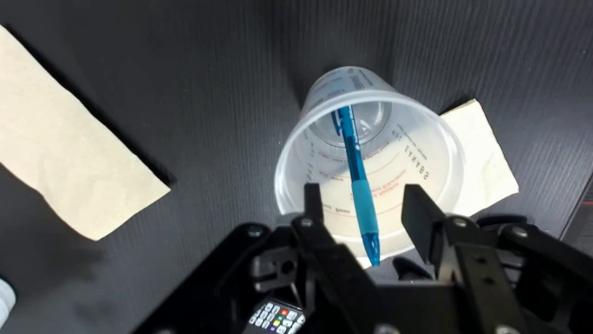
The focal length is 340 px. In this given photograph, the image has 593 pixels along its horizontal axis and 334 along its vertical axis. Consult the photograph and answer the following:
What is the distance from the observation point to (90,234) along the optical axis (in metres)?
0.32

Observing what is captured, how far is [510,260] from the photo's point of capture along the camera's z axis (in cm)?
11.5

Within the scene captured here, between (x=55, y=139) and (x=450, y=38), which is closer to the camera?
(x=450, y=38)

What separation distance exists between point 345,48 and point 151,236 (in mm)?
247

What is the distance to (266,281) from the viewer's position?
0.12 metres

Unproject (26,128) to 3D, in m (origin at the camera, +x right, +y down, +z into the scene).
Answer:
(-0.218, -0.032, 0.272)

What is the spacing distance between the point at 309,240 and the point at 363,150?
16.8 centimetres

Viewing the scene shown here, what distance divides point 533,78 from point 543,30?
0.03m

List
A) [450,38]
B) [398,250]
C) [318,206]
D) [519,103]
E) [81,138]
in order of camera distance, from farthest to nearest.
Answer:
1. [81,138]
2. [519,103]
3. [450,38]
4. [398,250]
5. [318,206]

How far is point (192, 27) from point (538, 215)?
32.4 centimetres

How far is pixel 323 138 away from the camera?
0.888 ft

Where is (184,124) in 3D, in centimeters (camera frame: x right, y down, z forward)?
(-9.1, -3.5, 27.0)

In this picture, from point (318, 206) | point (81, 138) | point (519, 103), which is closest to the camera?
point (318, 206)

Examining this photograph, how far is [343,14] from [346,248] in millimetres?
179

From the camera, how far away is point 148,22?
0.767ft

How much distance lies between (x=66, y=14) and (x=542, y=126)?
1.165 feet

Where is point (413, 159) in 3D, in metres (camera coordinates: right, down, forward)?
(0.074, -0.006, 0.222)

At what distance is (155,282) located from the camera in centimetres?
35.8

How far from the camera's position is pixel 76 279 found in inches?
14.15

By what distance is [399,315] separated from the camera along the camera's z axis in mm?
81

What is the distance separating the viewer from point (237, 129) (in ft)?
0.89

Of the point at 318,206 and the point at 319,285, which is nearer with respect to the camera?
the point at 319,285

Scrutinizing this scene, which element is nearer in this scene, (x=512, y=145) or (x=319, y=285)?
(x=319, y=285)
